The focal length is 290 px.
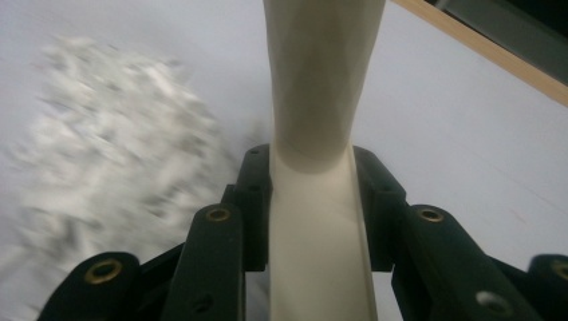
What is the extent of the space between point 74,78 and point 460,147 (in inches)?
10.65

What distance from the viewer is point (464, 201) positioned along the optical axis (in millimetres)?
201

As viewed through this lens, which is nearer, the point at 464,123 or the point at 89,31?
the point at 89,31

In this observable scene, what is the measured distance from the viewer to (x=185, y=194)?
15.3 cm

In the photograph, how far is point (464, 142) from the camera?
23.3 cm

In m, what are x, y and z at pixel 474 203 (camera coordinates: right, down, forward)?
(0.134, 0.031, 0.202)

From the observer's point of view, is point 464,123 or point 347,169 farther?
point 464,123

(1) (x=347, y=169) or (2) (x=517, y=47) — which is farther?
(2) (x=517, y=47)

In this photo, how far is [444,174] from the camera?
0.687ft

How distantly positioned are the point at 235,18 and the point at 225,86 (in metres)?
0.08

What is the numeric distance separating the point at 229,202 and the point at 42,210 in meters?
0.11

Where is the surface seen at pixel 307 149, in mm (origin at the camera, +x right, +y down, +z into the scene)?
(7, -3, 91)

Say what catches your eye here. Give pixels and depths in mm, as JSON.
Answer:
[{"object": "shreds", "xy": [114, 141], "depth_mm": 158}, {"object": "cream tool handle", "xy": [322, 100], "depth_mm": 76}]

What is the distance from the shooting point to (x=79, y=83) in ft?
0.54

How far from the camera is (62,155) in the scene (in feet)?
0.48

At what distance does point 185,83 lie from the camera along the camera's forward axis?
0.19 metres

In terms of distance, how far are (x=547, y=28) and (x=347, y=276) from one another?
67.03 inches

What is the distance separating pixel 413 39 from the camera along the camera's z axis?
0.975 feet
